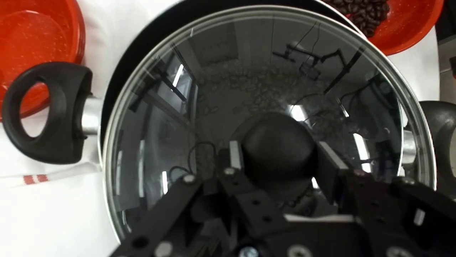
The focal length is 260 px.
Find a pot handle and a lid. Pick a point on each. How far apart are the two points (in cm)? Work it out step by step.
Pot handle: pixel (68, 114), depth ≈ 21.2 cm
Lid: pixel (263, 96), depth ≈ 22.1 cm
Gap in the image plane ≈ 16.1 cm
Depth gap = 22.1 − 21.2 = 0.9 cm
Distance = √(gap in the image plane² + depth gap²) = √(16.1² + 0.9²) = 16.1 cm
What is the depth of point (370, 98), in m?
0.219
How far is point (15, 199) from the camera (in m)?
0.302
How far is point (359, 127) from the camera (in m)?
0.216
